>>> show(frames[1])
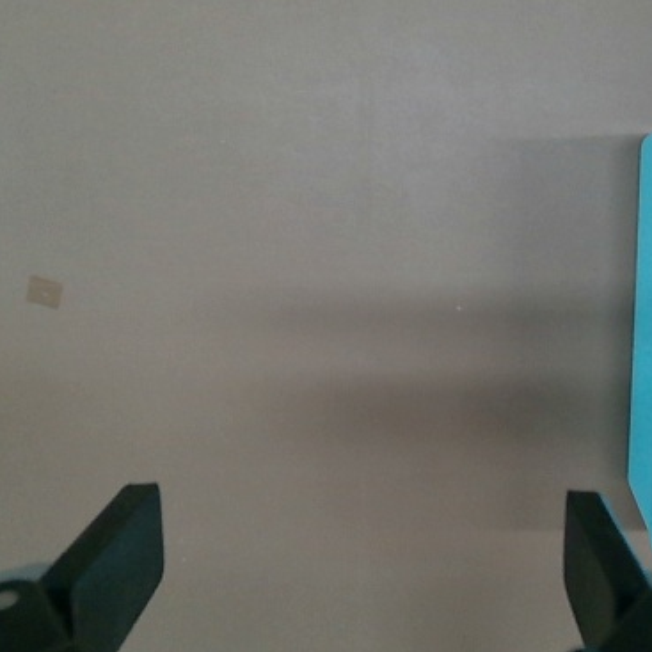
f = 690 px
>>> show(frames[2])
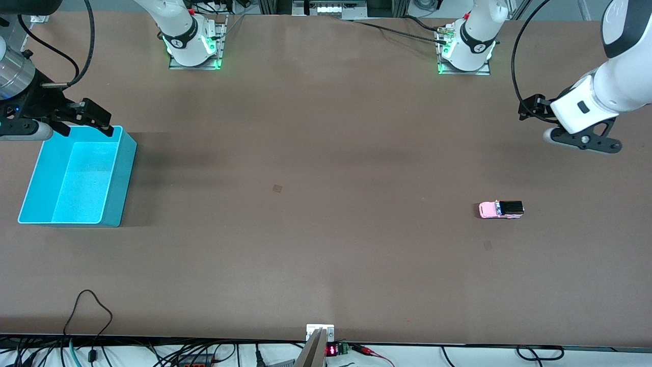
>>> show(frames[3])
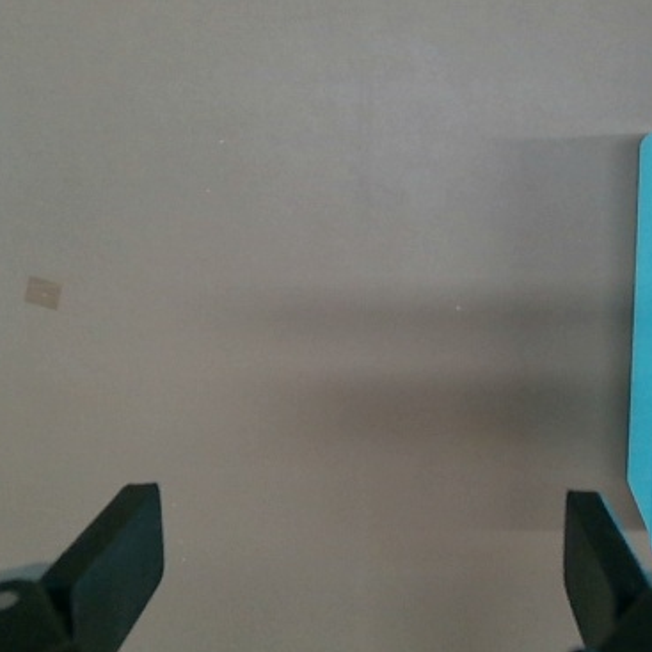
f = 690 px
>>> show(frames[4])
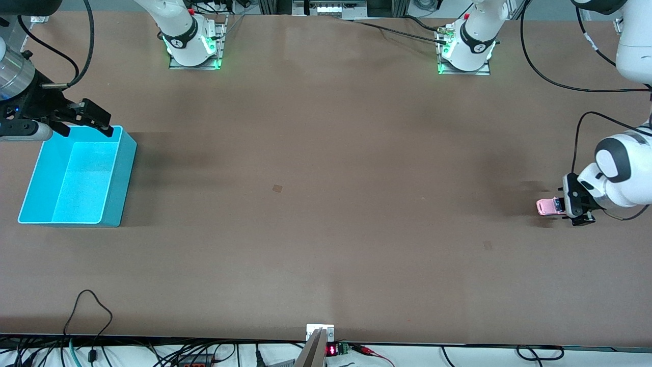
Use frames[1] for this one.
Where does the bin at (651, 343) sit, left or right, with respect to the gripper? right
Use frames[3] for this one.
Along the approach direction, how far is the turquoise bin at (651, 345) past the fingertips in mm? 338 mm
